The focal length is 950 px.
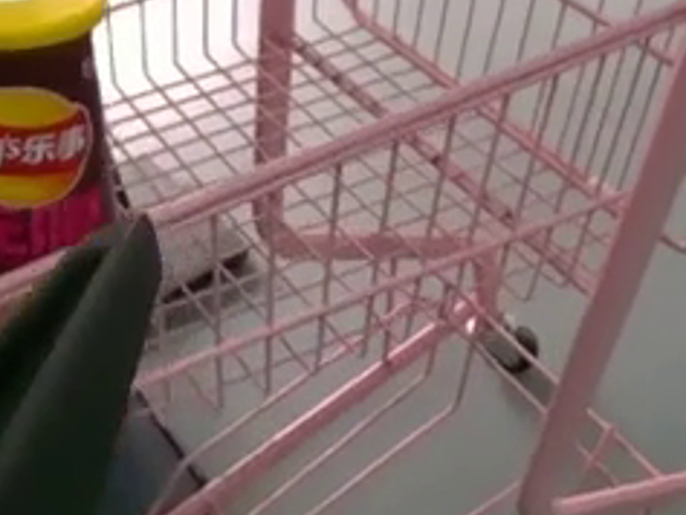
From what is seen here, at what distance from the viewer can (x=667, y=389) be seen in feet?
3.93

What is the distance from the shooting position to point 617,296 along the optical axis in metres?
0.51

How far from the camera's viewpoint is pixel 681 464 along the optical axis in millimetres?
1121

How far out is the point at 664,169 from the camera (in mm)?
463

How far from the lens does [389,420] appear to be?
3.660ft

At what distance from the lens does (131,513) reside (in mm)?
937

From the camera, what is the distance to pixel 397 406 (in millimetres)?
1131

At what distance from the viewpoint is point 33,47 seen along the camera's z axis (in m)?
0.31
